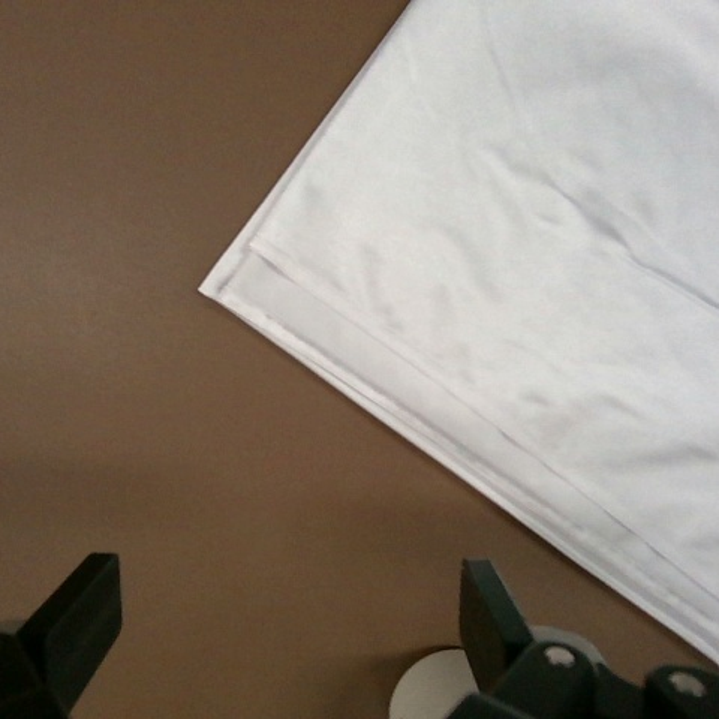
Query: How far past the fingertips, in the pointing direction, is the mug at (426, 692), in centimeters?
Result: Approximately 17.1 cm
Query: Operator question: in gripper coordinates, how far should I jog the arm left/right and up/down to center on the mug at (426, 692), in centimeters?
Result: 6.9 cm to the right / 15.1 cm down
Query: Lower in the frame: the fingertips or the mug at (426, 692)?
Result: The mug at (426, 692)
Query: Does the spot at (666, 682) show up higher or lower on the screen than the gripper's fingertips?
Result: Lower
